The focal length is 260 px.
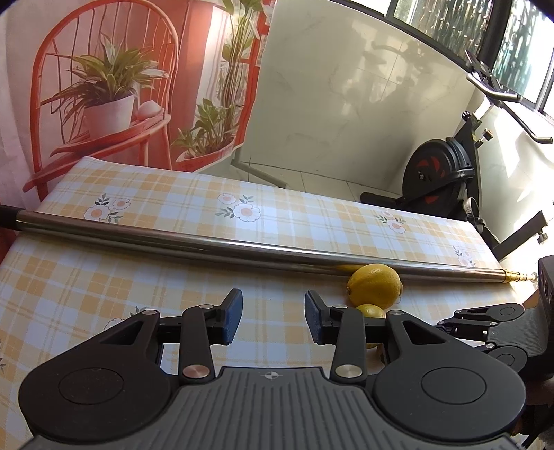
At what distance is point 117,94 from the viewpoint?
1.457 ft

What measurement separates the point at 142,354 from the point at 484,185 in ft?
4.888

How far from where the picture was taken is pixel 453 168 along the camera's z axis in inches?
38.20

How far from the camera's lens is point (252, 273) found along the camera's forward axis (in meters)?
0.286

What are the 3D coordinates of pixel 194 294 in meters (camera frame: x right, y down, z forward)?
(-0.079, 0.061, 0.249)

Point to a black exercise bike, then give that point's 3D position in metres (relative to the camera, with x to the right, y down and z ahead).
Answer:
(440, 170), at (0.827, -0.314, 1.052)

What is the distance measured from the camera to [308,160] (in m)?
1.408

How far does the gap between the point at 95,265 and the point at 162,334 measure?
21.6 centimetres

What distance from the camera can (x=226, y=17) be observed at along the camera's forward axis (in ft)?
1.895

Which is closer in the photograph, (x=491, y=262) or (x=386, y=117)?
(x=491, y=262)

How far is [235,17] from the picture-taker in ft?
2.011

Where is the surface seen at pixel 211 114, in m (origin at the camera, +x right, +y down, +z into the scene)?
(-0.214, -0.421, 0.826)

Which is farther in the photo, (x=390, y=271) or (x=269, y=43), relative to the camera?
(x=269, y=43)

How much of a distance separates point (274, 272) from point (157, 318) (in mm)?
213

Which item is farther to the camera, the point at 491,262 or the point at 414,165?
the point at 414,165

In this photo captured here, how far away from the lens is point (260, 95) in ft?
3.692

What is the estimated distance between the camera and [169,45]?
48.4 centimetres

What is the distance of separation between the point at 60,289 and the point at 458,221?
30.24 inches
